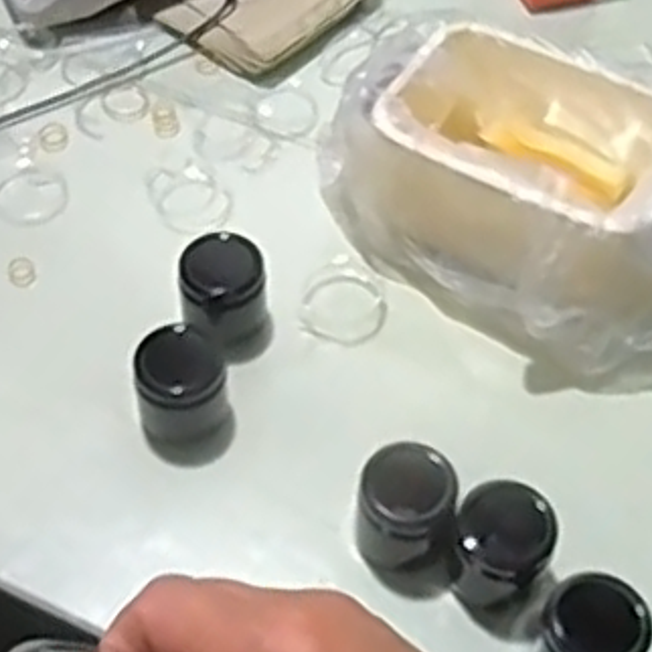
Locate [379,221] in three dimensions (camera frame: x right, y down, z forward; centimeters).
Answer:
(4.5, -8.7, 95.9)

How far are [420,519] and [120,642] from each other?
482mm

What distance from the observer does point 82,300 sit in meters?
0.95

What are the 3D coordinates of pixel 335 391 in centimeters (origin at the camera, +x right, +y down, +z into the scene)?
(0.7, 5.1, 91.1)

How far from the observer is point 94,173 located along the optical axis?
1.03 m

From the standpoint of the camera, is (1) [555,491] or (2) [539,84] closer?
(1) [555,491]

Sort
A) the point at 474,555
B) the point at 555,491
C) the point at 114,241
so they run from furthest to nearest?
the point at 114,241 > the point at 555,491 > the point at 474,555

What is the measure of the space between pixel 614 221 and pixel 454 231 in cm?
13.1

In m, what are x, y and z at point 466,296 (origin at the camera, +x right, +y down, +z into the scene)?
(0.114, -0.024, 0.943)

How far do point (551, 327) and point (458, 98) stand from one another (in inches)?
8.98

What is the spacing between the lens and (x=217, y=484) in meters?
0.87

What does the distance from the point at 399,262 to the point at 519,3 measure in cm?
39.9

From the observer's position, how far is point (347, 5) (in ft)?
3.77

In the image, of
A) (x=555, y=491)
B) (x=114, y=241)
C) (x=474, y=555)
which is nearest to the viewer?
(x=474, y=555)

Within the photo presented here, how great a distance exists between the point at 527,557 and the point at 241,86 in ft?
1.86

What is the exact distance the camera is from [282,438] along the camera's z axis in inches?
34.76

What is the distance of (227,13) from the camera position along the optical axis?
1144mm

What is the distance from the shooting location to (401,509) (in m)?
0.78

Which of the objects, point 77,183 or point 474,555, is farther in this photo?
point 77,183

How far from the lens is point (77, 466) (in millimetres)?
874

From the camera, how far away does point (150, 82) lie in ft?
3.69

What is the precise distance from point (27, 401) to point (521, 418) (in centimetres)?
38.7

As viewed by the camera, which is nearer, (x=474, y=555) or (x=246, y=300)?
(x=474, y=555)
